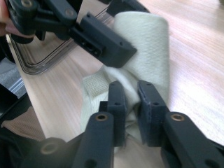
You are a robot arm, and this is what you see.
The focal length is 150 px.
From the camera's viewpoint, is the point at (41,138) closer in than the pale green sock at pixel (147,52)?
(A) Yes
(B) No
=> B
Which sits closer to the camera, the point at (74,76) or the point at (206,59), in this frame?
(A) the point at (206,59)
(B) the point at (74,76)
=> A
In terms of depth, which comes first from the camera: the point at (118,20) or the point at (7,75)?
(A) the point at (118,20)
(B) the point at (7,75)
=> A
